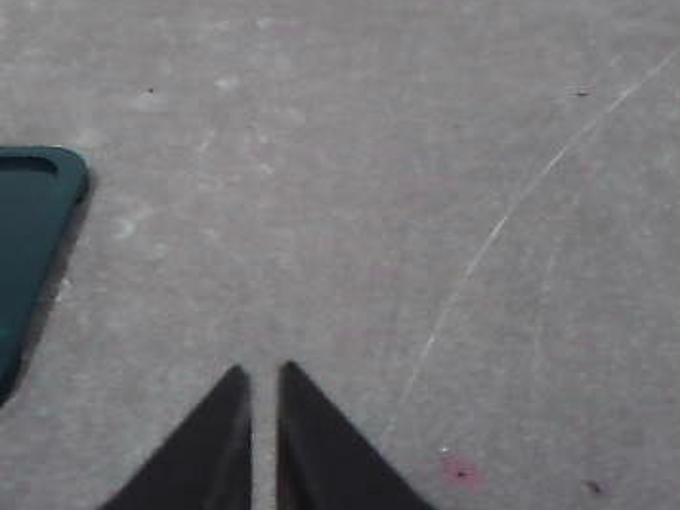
Could you figure out which of point x=295, y=501 and point x=616, y=346 is farther away? Reply in plain English.
Point x=616, y=346 sits farther back.
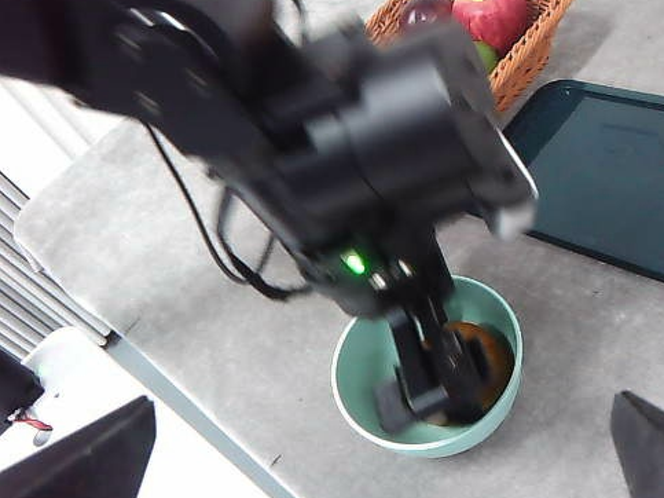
Could you figure out which of the bowl at x=494, y=413 and point x=260, y=264 is farther away? Reply in plain English.
Point x=260, y=264 sits farther back.
